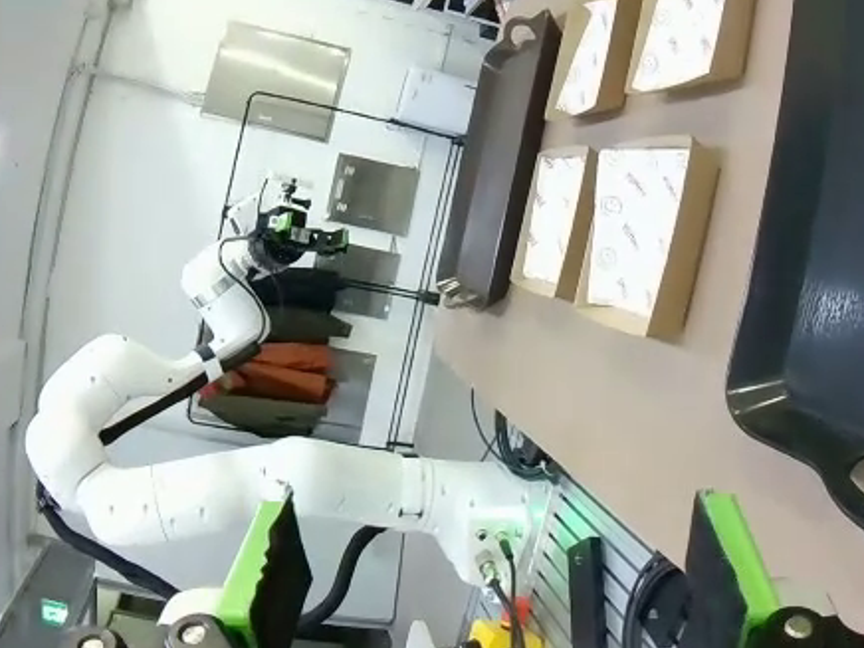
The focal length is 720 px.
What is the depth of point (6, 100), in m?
2.589
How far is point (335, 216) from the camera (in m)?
4.173
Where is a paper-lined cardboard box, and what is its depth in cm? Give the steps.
Position in the image: (656, 185)
Endpoints: (631, 332), (662, 136)
Size in pixels = √((662 - 631)² + (332 - 136)²) = 198 px
Real size ≈ 15.1 cm
Depth = focal length × real size / size in pixels = 720 × 15.1 / 198 = 54.9 cm
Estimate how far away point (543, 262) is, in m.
0.723
